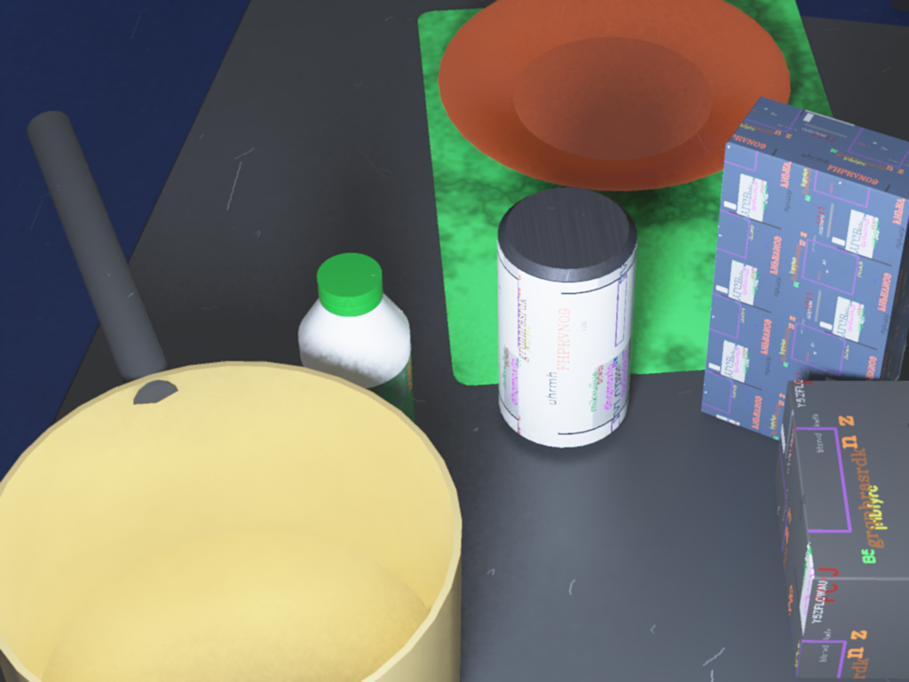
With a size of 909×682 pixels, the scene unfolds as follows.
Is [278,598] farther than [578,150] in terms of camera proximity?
No

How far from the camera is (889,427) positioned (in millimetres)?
931

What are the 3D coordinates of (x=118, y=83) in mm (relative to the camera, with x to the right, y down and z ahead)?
(-374, -287, 2261)

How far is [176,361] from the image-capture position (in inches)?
42.26

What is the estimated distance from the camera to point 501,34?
1.249 meters

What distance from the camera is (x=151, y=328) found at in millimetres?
927

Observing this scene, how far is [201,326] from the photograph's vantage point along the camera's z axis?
3.583 feet

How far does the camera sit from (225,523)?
0.978 metres

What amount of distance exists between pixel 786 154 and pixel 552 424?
0.187 meters

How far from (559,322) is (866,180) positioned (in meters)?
0.158

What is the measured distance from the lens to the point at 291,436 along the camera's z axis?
36.83 inches

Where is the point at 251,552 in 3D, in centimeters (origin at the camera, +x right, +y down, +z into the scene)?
(-9.7, 10.1, 97.5)

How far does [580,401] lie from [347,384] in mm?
145

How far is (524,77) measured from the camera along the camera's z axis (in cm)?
123.2

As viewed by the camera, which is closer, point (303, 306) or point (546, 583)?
point (546, 583)

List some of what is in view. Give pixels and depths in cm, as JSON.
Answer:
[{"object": "can", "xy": [565, 315], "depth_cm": 95.2}, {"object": "plate", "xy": [609, 87], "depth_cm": 122.3}]

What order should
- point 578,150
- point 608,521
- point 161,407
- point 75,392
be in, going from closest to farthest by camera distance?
point 161,407 < point 608,521 < point 75,392 < point 578,150

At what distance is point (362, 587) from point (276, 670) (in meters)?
0.061
